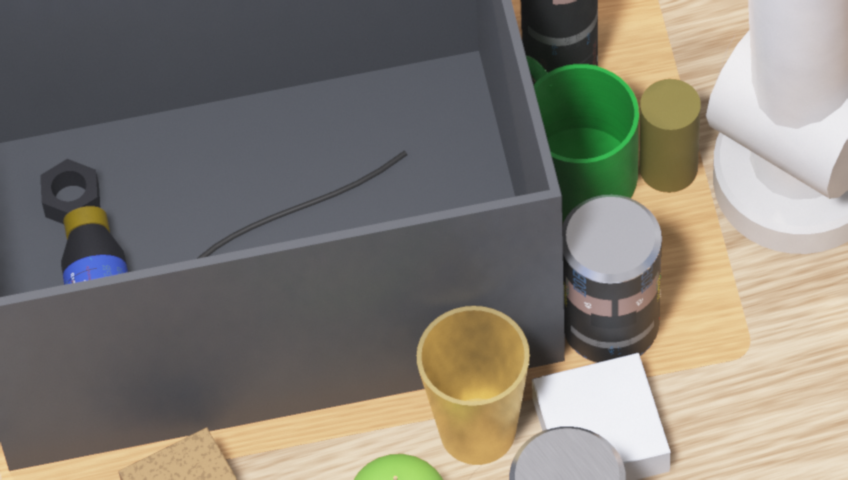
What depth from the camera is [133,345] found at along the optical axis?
2.48 m

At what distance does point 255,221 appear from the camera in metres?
2.68

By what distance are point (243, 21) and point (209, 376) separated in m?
0.26

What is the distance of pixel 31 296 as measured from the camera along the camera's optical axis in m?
2.41

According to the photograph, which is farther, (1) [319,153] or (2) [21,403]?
(1) [319,153]

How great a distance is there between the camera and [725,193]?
264.4 cm

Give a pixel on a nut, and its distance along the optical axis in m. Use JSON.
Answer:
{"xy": [64, 179], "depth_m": 2.692}

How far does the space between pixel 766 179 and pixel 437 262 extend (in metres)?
0.28

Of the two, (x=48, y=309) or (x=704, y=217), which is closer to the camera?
(x=48, y=309)

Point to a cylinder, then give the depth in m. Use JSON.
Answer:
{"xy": [669, 135], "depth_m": 2.617}

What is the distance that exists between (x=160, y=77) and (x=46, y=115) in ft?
0.28

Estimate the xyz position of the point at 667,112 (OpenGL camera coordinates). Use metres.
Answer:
(0.164, 0.086, -2.617)

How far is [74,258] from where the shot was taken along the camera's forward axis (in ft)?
8.62

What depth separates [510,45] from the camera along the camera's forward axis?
250.5 centimetres

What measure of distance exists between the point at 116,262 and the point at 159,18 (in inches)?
6.59

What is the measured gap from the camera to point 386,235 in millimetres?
2428

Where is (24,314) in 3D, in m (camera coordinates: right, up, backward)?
(-0.249, -0.046, -2.422)

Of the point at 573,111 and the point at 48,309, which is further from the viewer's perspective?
the point at 573,111

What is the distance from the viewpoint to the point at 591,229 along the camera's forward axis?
253.0 centimetres
